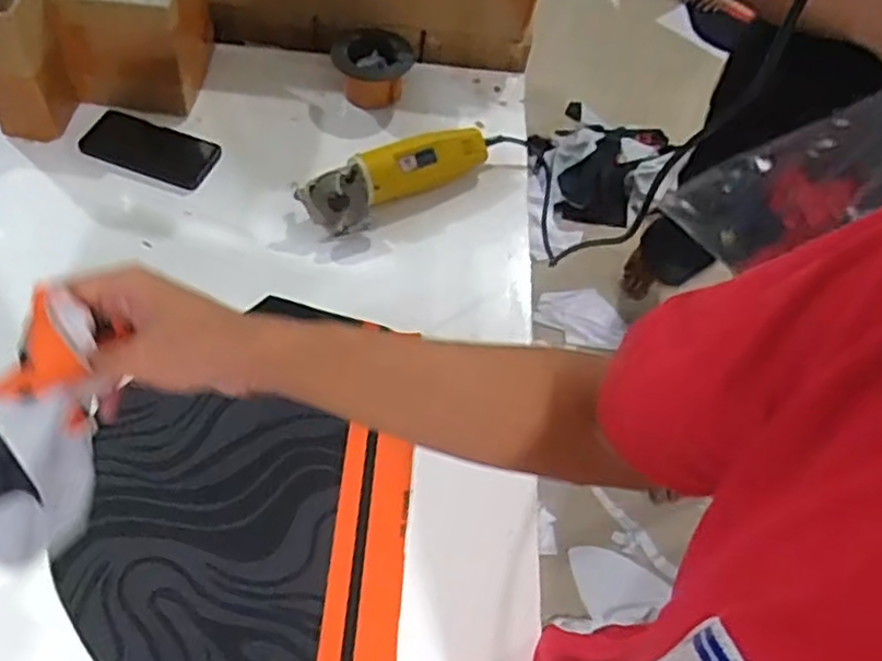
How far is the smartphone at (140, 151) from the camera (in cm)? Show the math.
Edges: (88, 129), (211, 171)
Real size across the view ≈ 16.7 cm
Size in pixels = sqrt((211 - 88)^2 + (171 - 129)^2) = 130 px
Focal length ≈ 740 px
Depth = focal length * real size / size in pixels = 740 * 16.7 / 130 = 95.1 cm
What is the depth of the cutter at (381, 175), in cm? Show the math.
Edges: (307, 214), (482, 131)
Real size across the view ≈ 23.3 cm
Size in pixels = sqrt((482 - 307)^2 + (214 - 131)^2) = 194 px
Depth = focal length * real size / size in pixels = 740 * 23.3 / 194 = 88.9 cm
